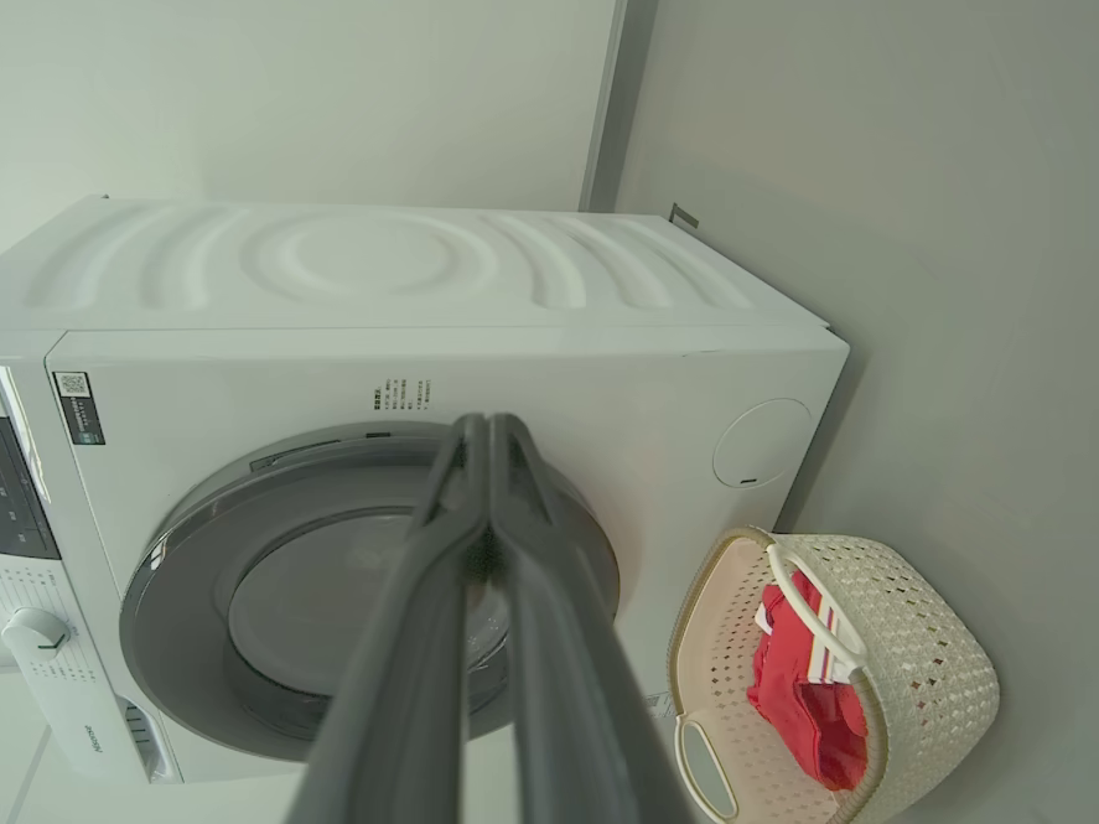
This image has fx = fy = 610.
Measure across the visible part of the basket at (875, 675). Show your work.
Actual size ≈ 28.4 cm
Edge pixels: (670, 675), (995, 675)
Size in pixels = 995 - 670 = 325 px
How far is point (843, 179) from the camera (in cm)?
60.2
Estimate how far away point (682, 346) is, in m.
0.528
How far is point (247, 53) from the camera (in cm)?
85.7
